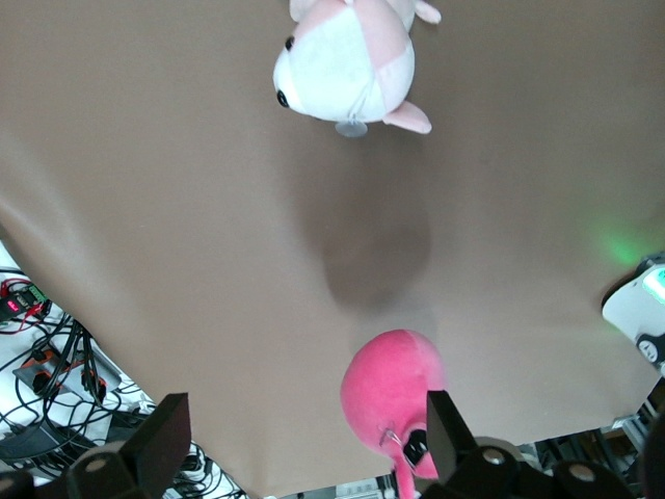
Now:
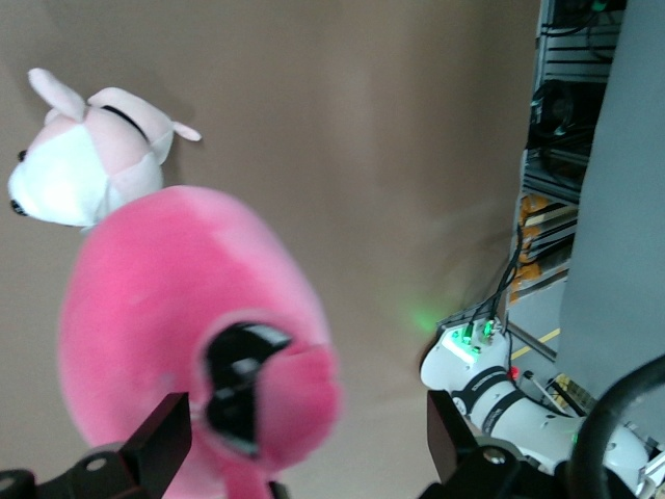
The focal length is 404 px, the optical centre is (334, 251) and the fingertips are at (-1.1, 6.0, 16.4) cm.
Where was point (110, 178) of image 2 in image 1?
[375, 70]
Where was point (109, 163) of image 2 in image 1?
[376, 53]
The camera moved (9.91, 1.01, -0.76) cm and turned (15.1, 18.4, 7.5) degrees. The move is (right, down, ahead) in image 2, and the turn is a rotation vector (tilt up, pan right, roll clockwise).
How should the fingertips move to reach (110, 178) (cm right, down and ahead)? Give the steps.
Same point in image 1: (375, 70)
Lens distortion: small
Corrected for the turn = (375, 70) rotated by (-15.1, -18.4, -7.5) degrees = (229, 189)
Disparity in x = 229 - 110 = 119 px
Pixels from centre = 229 - 334 = -105 px
Depth = (focal length * move right - pixels from centre * move ahead) / disparity = (404 * 9.91 - (-105) * (-0.76)) / 119 = (4003.64 - 79.8) / 119 = 3923.84 / 119 = 33.0 cm
Right of the camera ~ -18.6 cm
Down from the camera ~ -6.0 cm
Offset = (right, down, depth) - fingertips = (-18.6, -6.0, 33.0) - (-1.1, 6.0, 16.4) = (-17.5, -12.0, 16.6) cm
Between the fingers? no
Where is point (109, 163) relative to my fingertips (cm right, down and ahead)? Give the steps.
Same point in image 1: (376, 53)
Lens distortion: small
Corrected for the turn = (376, 53) rotated by (-15.1, -18.4, -7.5) degrees = (228, 174)
Disparity in x = 228 - 109 = 119 px
Pixels from centre = 228 - 334 = -106 px
Depth = (focal length * move right - pixels from centre * move ahead) / disparity = (404 * 9.91 - (-106) * (-0.76)) / 119 = (4003.64 - 80.56) / 119 = 3923.08 / 119 = 33.0 cm
Right of the camera ~ -18.7 cm
Down from the camera ~ -7.2 cm
Offset = (right, down, depth) - fingertips = (-18.7, -7.2, 33.0) - (-1.1, 6.0, 16.4) = (-17.6, -13.2, 16.6) cm
Between the fingers? no
